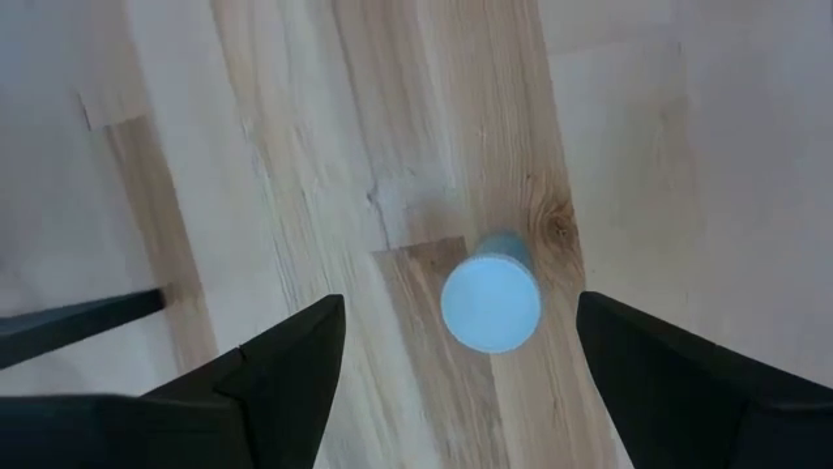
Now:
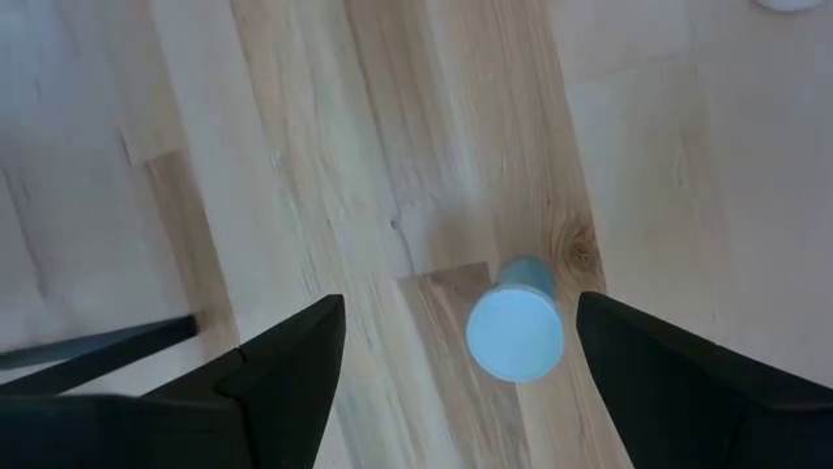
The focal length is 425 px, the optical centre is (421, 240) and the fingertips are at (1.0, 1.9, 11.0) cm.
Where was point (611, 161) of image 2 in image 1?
[591, 136]
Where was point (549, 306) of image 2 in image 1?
[525, 275]
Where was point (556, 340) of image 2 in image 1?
[532, 311]
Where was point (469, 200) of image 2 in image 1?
[447, 173]
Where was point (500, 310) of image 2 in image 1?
[476, 280]
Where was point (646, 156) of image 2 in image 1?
[626, 132]
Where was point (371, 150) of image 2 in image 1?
[347, 120]
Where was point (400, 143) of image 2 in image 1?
[377, 112]
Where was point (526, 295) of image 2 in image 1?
[502, 264]
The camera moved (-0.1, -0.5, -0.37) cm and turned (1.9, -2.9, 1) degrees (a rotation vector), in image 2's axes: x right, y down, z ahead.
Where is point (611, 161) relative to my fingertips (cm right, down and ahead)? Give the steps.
Match in image 1: (591, 136)
Lens distortion: small
Corrected for the turn = (591, 136) rotated by (-1.9, 2.9, -1) degrees = (613, 146)
Disparity in y = 146 − 161 = -15 px
Pixels from centre = 146 − 240 = -94 px
Depth = (focal length × move down − pixels from centre × move ahead) / disparity = (425 × (-0.5) − (-94) × (-0.37)) / (-15) = (-212.5 − 34.78) / (-15) = -247.28 / (-15) = 16.5 cm
Right of the camera = (x − centre x) × depth / focal length = (611 − 421) × 16.5 / 425 = 7.4 cm
Down from the camera = (y − centre y) × depth / focal length = (161 − 240) × 16.5 / 425 = -3.1 cm
From the fingertips = (right, down, depth) − fingertips = (7.4, -3.1, 16.5) − (1.0, 1.9, 11.0) = (6.4, -5.0, 5.5) cm
Would closing now pinch that exact spot? no
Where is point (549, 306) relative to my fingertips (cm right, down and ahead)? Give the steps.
Match in image 1: (525, 275)
Lens distortion: small
Corrected for the turn = (525, 275) rotated by (-1.9, 2.9, -1) degrees = (549, 288)
Disparity in y = 288 − 306 = -18 px
Pixels from centre = 288 − 240 = 48 px
Depth = (focal length × move down − pixels from centre × move ahead) / disparity = (425 × (-0.5) − 48 × (-0.37)) / (-18) = (-212.5 − (-17.76)) / (-18) = -194.74 / (-18) = 10.8 cm
Right of the camera = (x − centre x) × depth / focal length = (549 − 421) × 10.8 / 425 = 3.3 cm
Down from the camera = (y − centre y) × depth / focal length = (306 − 240) × 10.8 / 425 = 1.7 cm
From the fingertips = (right, down, depth) − fingertips = (3.3, 1.7, 10.8) − (1.0, 1.9, 11.0) = (2.3, -0.2, -0.2) cm
Would closing now pinch that exact spot? maybe
